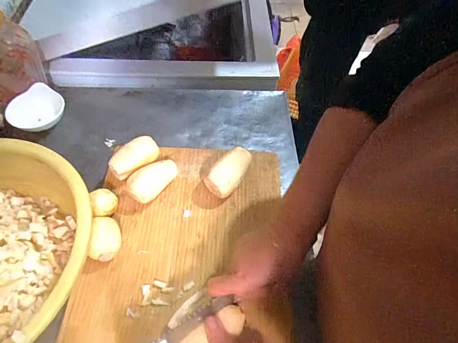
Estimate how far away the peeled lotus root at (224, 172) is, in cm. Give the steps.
Edges: (246, 149), (211, 193)
Actual span ~ 9.3 cm
Apparent span = sqrt((246 - 211)**2 + (193 - 149)**2) = 56 px
Focal length ~ 310 px
Depth = focal length * actual span / apparent span = 310 * 9.3 / 56 = 51.5 cm
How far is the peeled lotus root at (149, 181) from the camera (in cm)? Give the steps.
Edges: (132, 198), (171, 159)
Actual span ~ 8.9 cm
Apparent span = sqrt((171 - 132)**2 + (198 - 159)**2) = 55 px
Depth = focal length * actual span / apparent span = 310 * 8.9 / 55 = 50.2 cm
